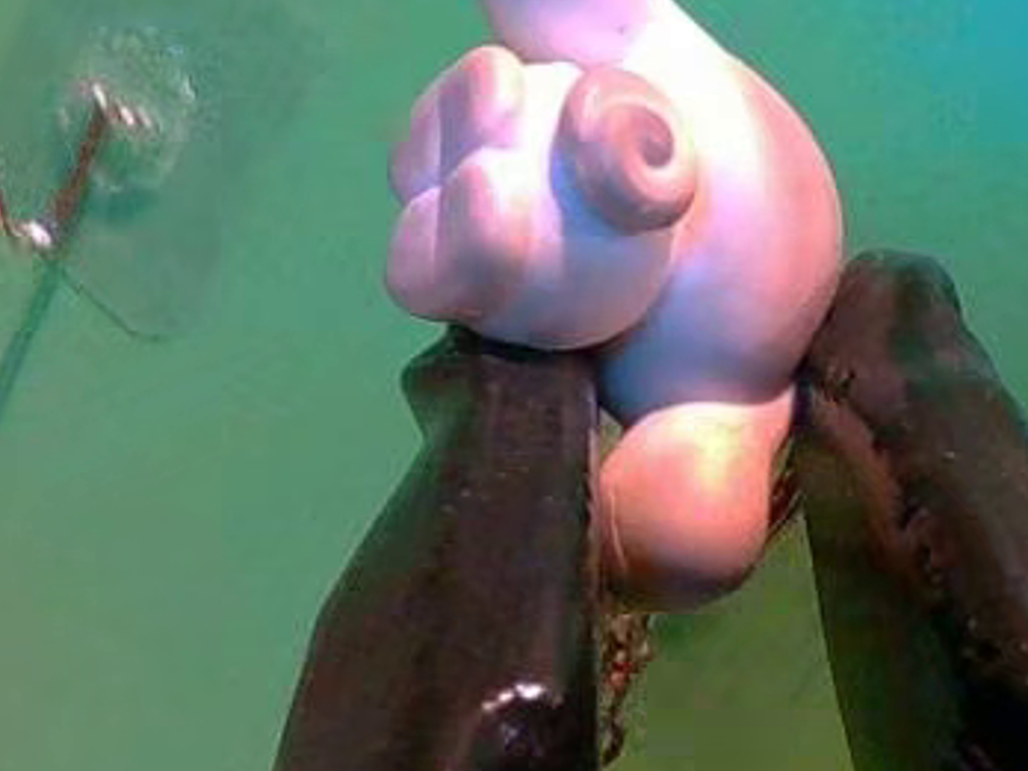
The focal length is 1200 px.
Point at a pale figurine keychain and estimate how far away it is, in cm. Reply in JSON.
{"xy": [610, 187], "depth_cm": 8.0}
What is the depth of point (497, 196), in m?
0.080
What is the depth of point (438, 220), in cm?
8.4
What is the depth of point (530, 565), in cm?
6.7
